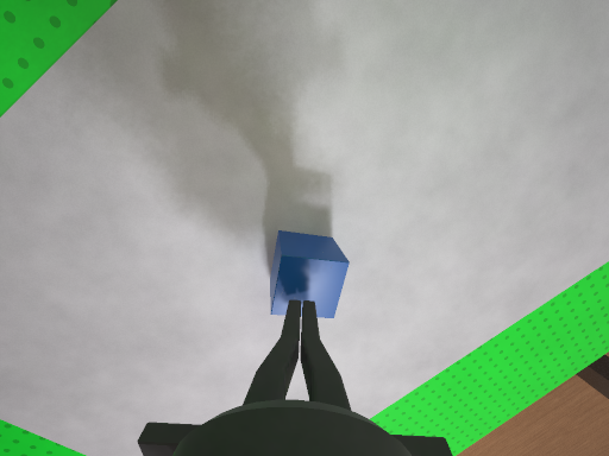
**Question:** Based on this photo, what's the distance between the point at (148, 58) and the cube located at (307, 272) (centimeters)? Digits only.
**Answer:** 14.8

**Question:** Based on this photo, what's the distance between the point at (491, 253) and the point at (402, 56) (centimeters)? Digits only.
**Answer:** 17.6

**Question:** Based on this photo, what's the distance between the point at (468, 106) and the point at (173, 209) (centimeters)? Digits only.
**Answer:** 21.2

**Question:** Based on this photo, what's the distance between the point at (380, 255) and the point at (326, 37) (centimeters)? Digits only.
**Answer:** 15.3

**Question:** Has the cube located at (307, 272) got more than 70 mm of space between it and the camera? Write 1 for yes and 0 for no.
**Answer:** 1

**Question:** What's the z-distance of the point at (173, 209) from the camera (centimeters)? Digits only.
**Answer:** 16.1

